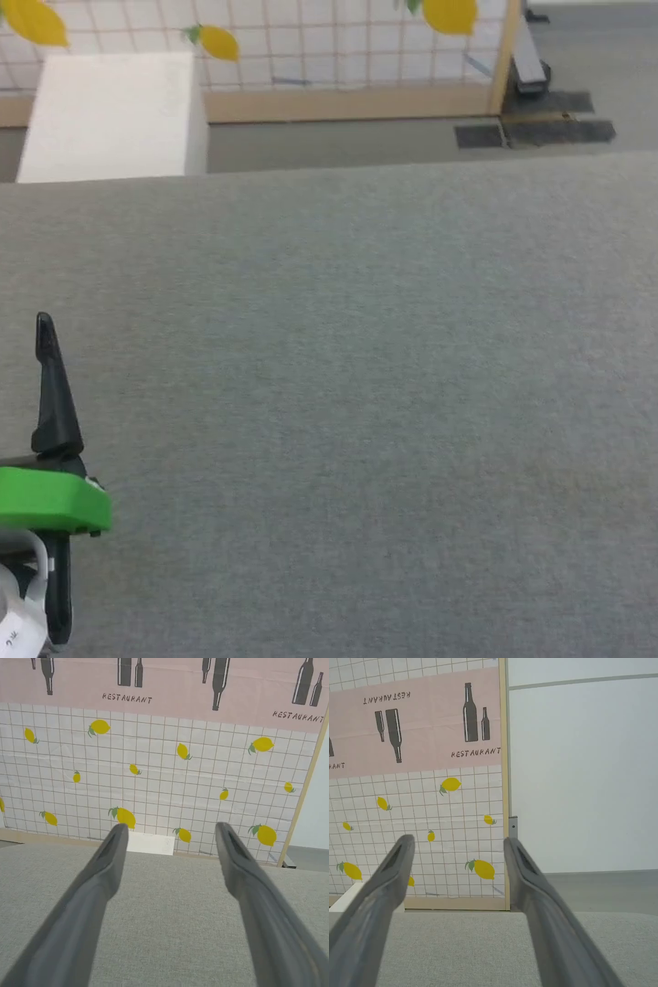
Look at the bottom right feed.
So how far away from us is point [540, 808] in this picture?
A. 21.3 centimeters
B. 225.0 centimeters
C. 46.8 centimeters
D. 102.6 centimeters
D
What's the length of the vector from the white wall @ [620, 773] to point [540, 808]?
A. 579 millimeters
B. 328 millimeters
B
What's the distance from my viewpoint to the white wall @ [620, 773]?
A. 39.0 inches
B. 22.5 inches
A
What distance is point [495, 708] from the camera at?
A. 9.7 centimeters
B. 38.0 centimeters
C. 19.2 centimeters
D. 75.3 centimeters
D
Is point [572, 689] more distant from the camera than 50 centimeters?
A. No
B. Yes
B
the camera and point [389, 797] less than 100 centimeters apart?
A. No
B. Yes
B
